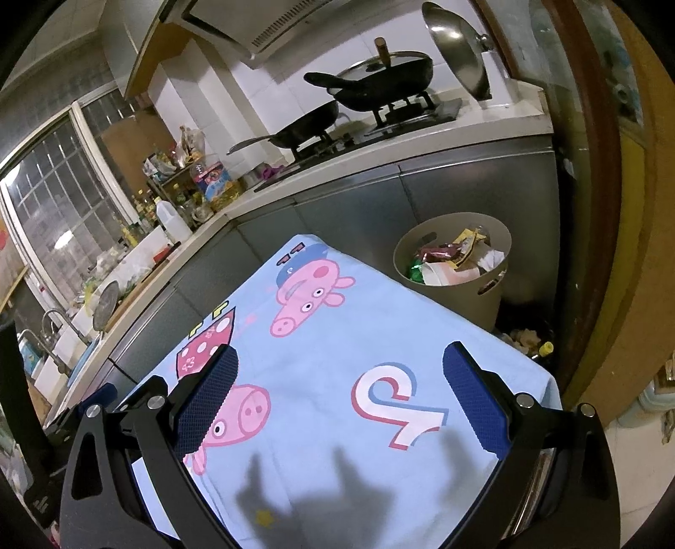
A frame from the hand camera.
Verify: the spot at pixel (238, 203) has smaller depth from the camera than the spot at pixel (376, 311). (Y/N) N
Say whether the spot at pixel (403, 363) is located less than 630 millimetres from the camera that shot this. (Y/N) Y
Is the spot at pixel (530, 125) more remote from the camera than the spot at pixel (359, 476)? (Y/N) Y
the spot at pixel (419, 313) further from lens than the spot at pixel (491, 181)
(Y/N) N
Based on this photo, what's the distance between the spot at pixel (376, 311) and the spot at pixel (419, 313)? 63 millimetres
